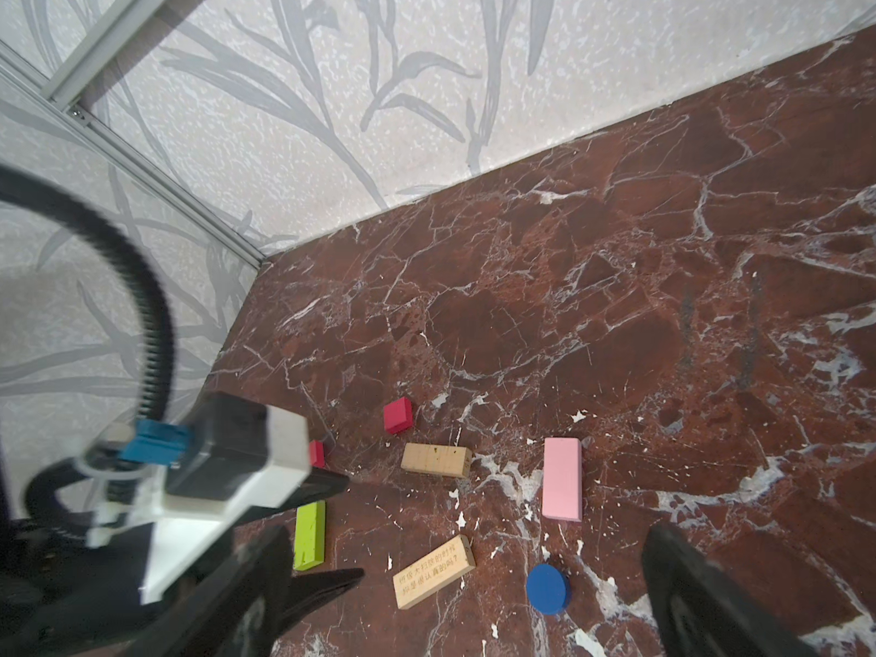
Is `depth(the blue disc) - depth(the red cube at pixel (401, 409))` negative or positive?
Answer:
negative
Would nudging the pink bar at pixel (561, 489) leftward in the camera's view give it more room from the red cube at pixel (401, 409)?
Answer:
no
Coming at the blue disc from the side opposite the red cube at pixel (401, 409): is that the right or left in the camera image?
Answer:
right
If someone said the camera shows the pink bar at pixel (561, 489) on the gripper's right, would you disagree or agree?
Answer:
agree
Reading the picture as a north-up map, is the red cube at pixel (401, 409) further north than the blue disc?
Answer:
yes
